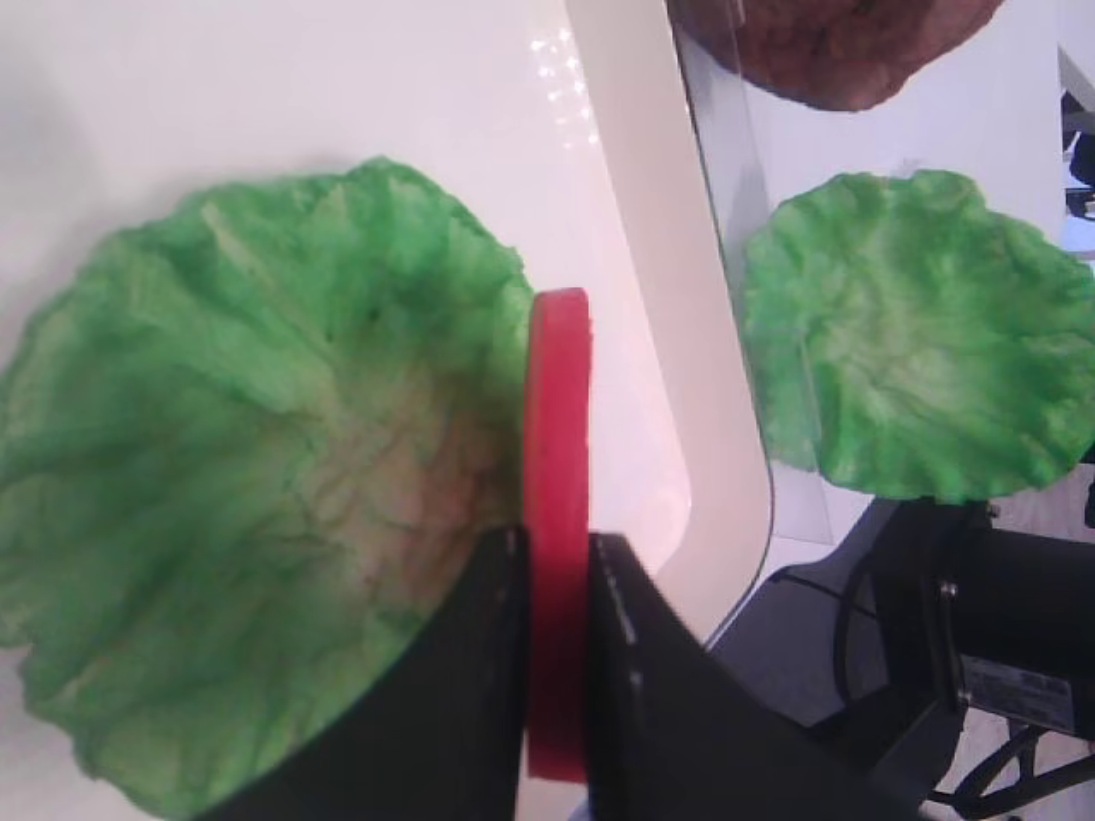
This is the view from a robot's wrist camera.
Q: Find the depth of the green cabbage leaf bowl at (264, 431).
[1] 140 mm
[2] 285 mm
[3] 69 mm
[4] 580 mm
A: 1
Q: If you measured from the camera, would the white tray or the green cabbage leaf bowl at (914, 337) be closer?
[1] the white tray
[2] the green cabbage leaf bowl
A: 1
